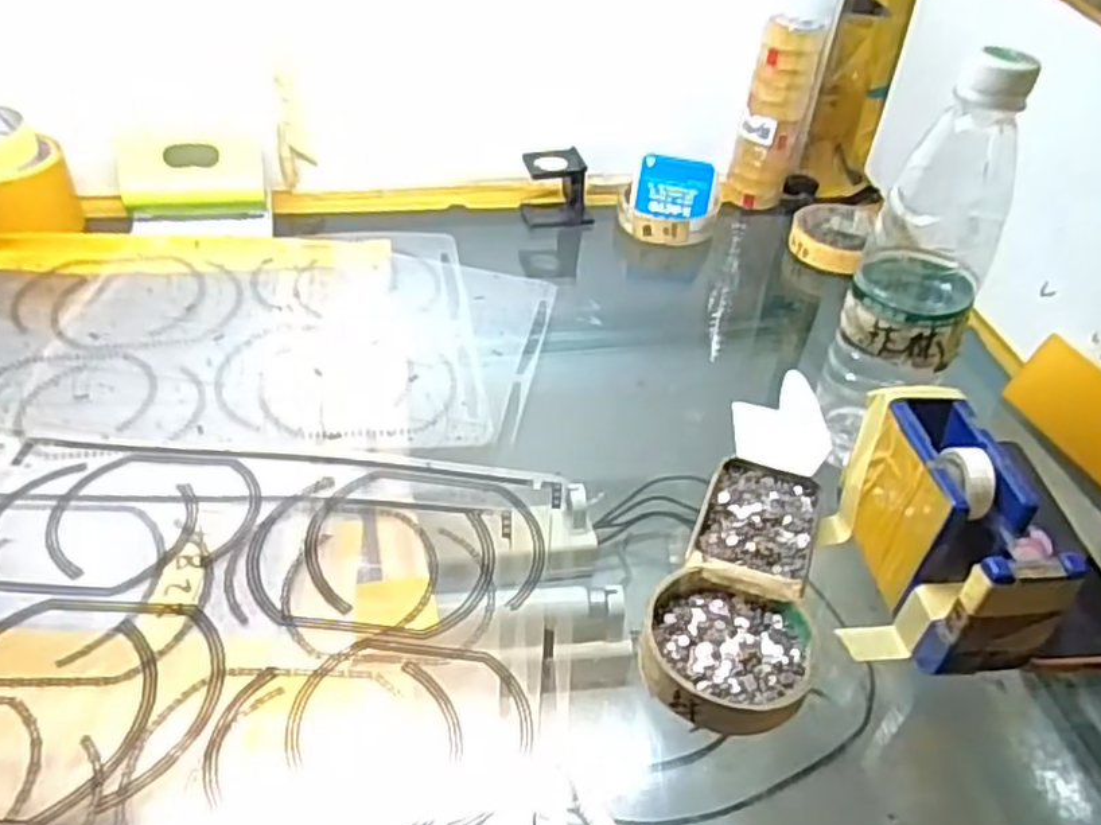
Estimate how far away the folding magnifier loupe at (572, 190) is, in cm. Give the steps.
Opposite edges: (556, 148), (556, 227)
Actual size ≈ 6.4 cm
Apparent size = 227 - 148 = 79 px
Focal length ≈ 880 px
Distance = focal length × actual size / apparent size = 880 × 6.4 / 79 = 71.3 cm
